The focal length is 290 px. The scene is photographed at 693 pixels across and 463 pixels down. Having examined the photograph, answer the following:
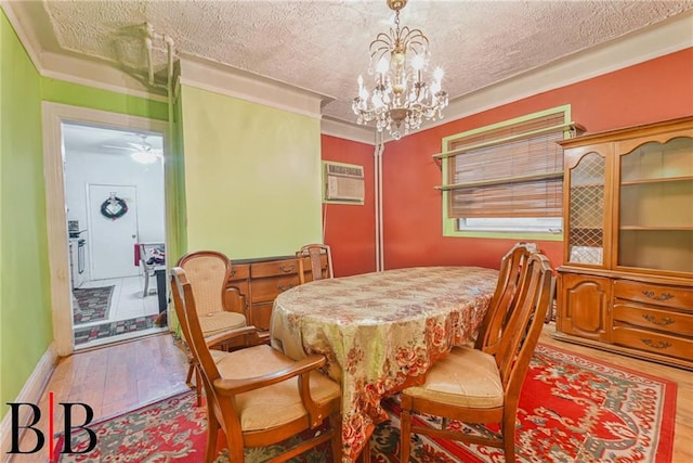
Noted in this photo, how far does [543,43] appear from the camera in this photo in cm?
238

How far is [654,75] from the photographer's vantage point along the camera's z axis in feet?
7.62

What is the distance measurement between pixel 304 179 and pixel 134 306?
3184 mm

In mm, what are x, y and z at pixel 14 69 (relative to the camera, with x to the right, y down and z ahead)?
(-2064, -1003, 1818)

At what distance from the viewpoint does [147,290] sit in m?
5.06

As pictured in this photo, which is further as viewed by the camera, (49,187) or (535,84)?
(535,84)

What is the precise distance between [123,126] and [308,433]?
9.86 feet

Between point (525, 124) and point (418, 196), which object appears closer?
point (525, 124)

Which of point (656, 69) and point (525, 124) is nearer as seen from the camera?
point (656, 69)

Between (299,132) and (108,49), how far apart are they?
1.69m

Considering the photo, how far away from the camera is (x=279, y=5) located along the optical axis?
6.23ft

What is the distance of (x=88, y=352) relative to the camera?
2.64 metres

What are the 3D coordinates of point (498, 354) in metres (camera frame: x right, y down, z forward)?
(0.81, 0.65, 1.56)

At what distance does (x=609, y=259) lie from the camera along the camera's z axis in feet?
7.88

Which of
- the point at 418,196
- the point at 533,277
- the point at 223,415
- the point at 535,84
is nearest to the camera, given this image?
the point at 223,415

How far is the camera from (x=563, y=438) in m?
1.51

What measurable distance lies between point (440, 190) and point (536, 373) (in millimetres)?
2268

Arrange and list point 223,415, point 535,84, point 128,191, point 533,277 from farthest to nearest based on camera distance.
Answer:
point 128,191
point 535,84
point 533,277
point 223,415

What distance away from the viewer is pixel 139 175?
21.1 feet

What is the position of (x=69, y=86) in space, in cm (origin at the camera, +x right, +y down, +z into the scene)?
(-238, -125, 251)

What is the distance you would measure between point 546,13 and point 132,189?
746cm

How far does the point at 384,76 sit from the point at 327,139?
7.13 feet

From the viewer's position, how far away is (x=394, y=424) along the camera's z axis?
1648 millimetres
